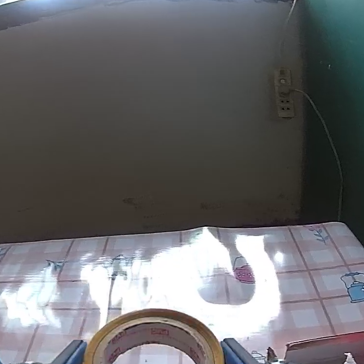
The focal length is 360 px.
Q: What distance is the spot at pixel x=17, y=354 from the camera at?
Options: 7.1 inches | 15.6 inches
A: 15.6 inches
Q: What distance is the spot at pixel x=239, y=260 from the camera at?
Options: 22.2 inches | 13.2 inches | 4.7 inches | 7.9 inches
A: 22.2 inches
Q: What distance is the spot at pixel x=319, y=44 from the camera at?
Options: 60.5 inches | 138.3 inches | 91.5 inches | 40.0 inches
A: 40.0 inches
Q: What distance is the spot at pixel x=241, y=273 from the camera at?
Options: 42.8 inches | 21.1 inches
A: 21.1 inches
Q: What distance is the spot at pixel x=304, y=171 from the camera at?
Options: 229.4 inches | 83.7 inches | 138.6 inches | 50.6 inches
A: 50.6 inches
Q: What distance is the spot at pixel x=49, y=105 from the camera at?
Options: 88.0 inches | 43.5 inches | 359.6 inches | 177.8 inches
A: 43.5 inches
